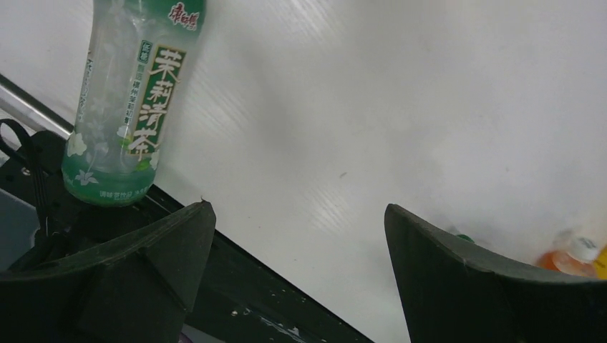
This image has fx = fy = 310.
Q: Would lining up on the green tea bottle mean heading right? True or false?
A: false
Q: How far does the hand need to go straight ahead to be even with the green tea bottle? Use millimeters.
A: about 83 mm
